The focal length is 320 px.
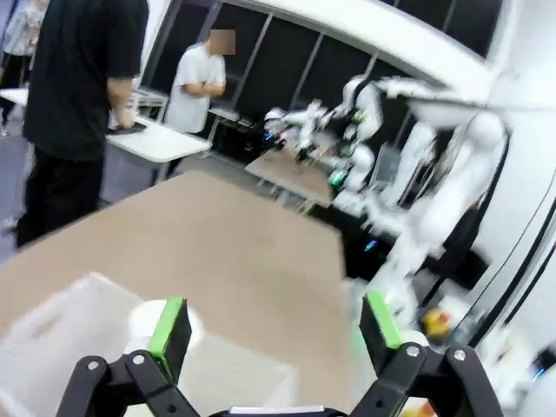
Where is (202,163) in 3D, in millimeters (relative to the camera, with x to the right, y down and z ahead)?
(-1041, -706, 4284)

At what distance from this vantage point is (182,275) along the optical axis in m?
0.552

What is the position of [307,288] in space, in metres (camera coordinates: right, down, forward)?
(0.069, 0.169, 0.698)

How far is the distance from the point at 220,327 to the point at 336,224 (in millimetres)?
1723

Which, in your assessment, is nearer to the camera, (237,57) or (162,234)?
(162,234)

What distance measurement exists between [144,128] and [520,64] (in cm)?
450.9

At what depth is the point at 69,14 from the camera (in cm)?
68.0

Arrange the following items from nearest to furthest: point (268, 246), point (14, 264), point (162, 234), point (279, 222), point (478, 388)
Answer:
1. point (478, 388)
2. point (14, 264)
3. point (162, 234)
4. point (268, 246)
5. point (279, 222)

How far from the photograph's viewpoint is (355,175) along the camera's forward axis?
2.022 m

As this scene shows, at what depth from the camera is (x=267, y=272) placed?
2.272 ft

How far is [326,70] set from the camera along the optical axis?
4410 mm

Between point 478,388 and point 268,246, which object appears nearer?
point 478,388

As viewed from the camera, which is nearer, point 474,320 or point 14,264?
point 14,264

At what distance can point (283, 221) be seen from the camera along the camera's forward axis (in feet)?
3.348

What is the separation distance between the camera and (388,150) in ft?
8.696

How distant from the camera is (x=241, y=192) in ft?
3.694

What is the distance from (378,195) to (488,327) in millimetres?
2042

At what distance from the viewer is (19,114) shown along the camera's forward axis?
2982 mm

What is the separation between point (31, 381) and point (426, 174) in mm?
4811

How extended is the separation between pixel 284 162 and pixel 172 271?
6.953ft

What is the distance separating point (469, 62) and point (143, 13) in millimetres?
4724

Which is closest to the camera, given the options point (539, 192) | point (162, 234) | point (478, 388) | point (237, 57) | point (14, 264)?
point (478, 388)

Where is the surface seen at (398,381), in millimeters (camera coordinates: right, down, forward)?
(37, 52, 83)
